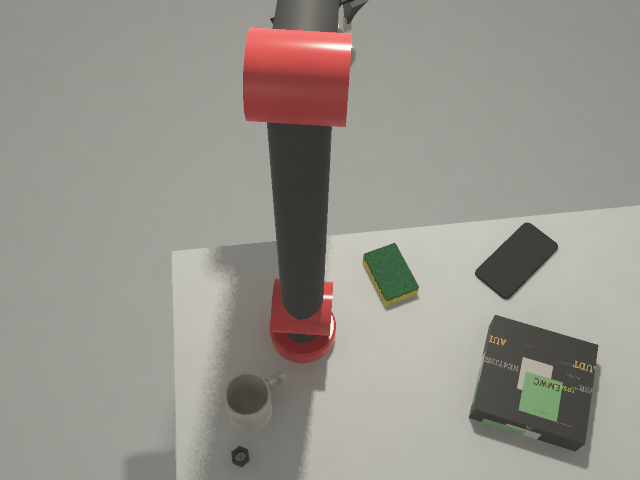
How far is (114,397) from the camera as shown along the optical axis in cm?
189.9

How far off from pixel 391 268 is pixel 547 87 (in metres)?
1.51

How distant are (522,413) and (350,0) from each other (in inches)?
26.43

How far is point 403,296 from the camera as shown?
123.2 centimetres

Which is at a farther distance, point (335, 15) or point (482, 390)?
point (482, 390)

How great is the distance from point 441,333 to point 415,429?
0.17 m

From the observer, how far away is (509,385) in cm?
112.2

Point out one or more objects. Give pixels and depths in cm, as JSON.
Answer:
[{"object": "sponge", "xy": [390, 274], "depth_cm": 124.0}]

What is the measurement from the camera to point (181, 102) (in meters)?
2.42

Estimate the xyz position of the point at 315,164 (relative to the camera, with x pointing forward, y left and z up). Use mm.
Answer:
(727, 5, 76)

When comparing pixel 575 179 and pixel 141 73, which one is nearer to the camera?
pixel 575 179

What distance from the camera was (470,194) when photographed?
2247 millimetres

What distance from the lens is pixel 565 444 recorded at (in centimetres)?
110.5

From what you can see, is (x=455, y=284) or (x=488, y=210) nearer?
(x=455, y=284)

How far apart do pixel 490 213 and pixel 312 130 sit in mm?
1628

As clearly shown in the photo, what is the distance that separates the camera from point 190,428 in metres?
1.12

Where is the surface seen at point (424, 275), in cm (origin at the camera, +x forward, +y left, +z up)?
(127.0, -18.4, -6.3)

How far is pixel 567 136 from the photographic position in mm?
2371
